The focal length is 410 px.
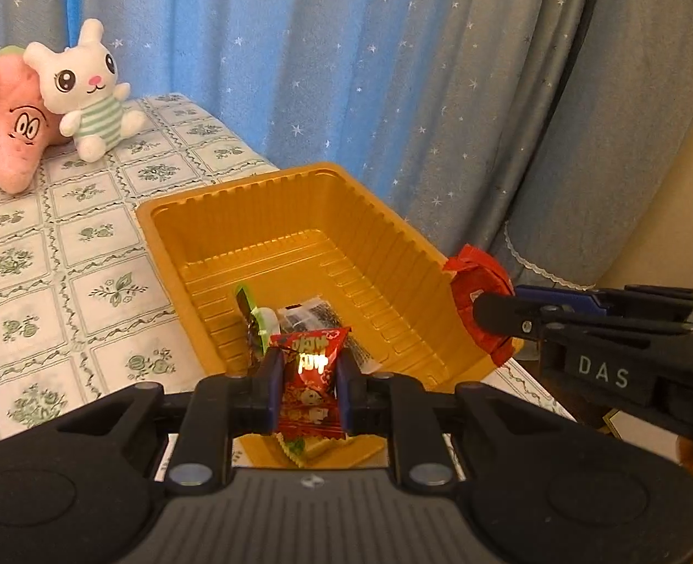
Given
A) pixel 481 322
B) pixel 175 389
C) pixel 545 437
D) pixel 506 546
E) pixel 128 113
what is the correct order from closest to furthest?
pixel 506 546 → pixel 545 437 → pixel 481 322 → pixel 175 389 → pixel 128 113

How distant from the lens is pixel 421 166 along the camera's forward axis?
1.150 meters

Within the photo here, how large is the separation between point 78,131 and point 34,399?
1.191ft

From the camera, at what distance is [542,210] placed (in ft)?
3.597

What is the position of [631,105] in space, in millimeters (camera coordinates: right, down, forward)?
(717, -413, 765)

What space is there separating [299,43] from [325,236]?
1.809ft

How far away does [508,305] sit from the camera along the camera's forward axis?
0.590 feet

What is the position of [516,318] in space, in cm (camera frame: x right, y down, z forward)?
(7.7, 1.7, 17.5)

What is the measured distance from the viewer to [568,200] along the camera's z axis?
1012 mm

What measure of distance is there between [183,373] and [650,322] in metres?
0.297

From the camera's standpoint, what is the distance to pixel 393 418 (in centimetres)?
8.4

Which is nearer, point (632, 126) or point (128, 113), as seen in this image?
point (128, 113)

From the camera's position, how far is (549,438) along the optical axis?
0.069 meters

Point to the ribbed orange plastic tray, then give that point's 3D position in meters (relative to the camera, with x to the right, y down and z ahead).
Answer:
(377, 234), at (0.030, -0.045, 0.388)

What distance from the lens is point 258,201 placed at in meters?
0.389

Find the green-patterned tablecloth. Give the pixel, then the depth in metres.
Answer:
[8, 262], 0.315 metres

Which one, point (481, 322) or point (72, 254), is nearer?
point (481, 322)

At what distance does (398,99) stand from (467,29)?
27.1 centimetres

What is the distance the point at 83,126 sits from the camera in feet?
1.403
